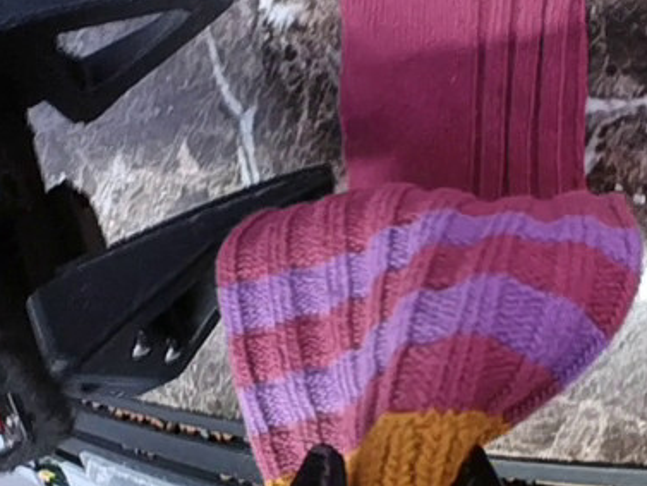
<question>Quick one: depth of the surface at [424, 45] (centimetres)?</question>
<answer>16.3</answer>
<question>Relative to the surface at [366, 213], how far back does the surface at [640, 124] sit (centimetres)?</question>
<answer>3.3</answer>
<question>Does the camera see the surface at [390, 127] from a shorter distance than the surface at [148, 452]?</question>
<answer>yes</answer>
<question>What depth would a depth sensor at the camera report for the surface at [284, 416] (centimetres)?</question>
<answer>10.6</answer>
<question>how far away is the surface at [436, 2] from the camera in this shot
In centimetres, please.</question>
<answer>15.6</answer>
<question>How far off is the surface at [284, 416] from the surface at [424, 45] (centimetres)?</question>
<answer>11.2</answer>
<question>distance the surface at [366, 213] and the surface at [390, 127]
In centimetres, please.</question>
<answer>7.8</answer>
